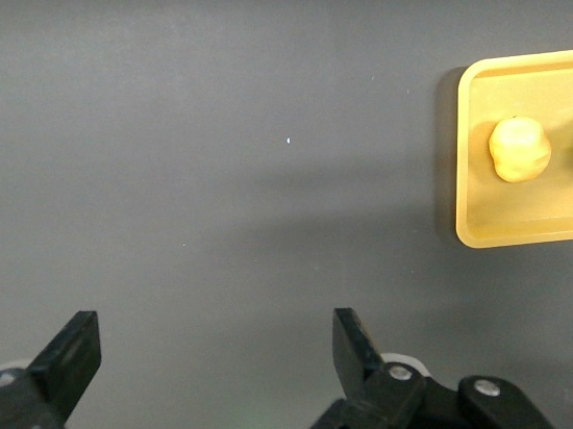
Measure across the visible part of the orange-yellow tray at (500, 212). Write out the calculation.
Physical size ~ 26.6 cm
Opposite edges: (514, 56), (514, 244)
Size in the image = 244 - 56 = 188 px
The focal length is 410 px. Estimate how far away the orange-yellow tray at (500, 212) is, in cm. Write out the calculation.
Distance = focal length * physical size / size in the image = 410 * 26.6 / 188 = 58.0 cm
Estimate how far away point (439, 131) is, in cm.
56.7
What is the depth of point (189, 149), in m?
0.573
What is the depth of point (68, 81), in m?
0.554
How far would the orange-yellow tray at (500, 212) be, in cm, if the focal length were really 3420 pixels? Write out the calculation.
Distance = focal length * physical size / size in the image = 3420 * 26.6 / 188 = 483.9 cm
